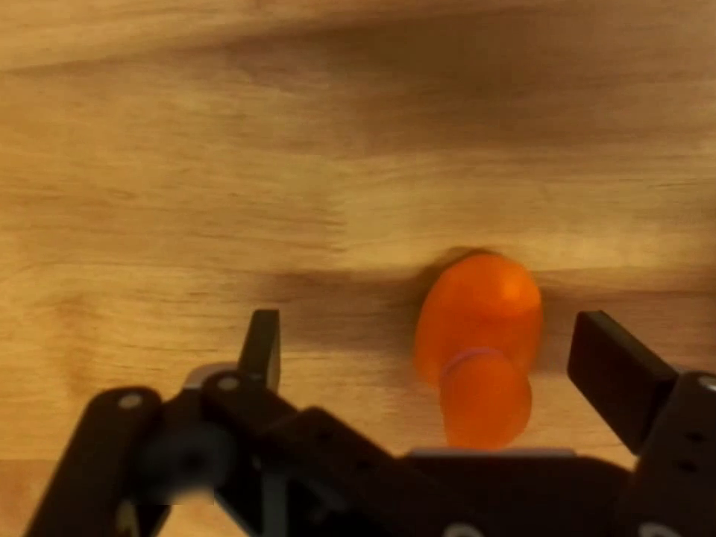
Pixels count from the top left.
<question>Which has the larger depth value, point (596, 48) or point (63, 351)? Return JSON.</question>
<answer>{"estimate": "point (63, 351)"}</answer>
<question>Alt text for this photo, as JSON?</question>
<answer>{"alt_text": "A rounded orange object on a wooden surface between the open jaws of a black gripper"}</answer>
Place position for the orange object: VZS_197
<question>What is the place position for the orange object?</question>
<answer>The place position for the orange object is VZS_197.</answer>
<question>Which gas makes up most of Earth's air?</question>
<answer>Nitrogen</answer>
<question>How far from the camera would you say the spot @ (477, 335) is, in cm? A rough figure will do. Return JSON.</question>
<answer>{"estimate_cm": 16}</answer>
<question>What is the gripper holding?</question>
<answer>The gripper doesn't appear to be holding anything, as its jaws are open.</answer>
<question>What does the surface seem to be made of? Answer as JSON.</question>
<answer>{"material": "wood"}</answer>
